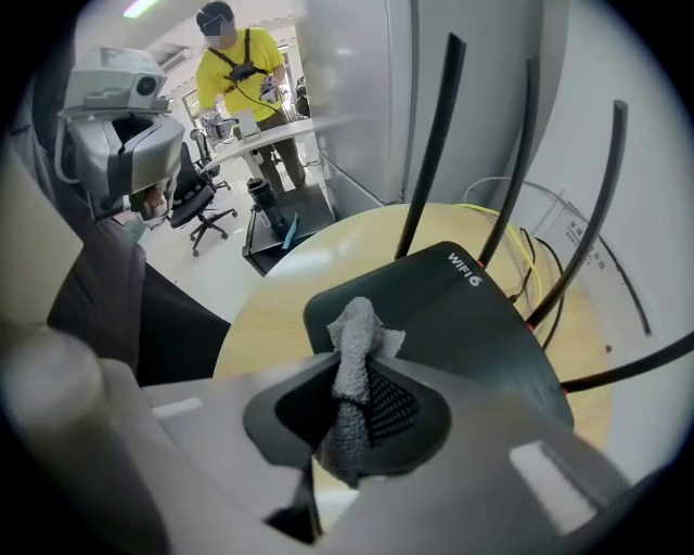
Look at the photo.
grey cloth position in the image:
[352, 345]
